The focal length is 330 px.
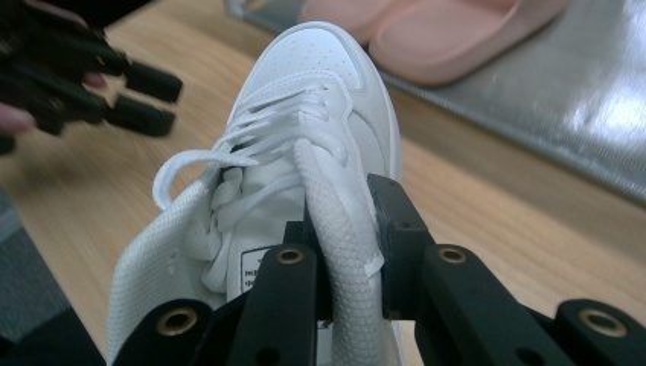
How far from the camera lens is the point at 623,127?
0.253 meters

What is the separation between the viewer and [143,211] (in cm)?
26.2

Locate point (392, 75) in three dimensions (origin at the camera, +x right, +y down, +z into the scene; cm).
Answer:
(6.4, -9.8, 30.2)

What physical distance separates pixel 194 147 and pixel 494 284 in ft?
0.913

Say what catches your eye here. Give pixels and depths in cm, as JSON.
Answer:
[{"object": "pink slippers", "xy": [434, 35], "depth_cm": 28.9}]

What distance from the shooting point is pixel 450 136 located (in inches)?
10.59

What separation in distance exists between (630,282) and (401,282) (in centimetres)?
20.8

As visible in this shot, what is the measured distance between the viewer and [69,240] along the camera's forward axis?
256 mm

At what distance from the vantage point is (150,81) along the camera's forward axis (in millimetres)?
270

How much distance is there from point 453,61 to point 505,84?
54mm

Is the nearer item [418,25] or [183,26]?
[418,25]

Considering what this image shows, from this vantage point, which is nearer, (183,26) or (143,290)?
(143,290)

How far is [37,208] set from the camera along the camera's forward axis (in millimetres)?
276

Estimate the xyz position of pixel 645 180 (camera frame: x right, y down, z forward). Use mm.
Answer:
(222, -1, 226)

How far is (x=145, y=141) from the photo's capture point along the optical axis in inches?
11.96

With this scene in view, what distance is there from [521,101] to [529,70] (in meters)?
0.041

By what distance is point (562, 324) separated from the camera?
0.057m

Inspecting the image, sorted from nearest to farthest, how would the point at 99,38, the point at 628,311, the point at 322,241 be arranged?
the point at 322,241
the point at 628,311
the point at 99,38
